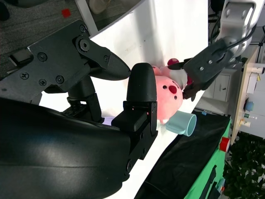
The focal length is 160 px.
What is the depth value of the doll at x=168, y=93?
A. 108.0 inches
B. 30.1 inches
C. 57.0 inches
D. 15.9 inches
D
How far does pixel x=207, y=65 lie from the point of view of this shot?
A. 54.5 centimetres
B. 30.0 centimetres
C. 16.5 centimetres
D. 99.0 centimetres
B
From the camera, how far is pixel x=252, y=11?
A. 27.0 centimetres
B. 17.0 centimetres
A
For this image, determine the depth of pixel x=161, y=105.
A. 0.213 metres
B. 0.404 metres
B
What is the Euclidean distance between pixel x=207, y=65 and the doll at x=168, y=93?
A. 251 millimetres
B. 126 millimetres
B
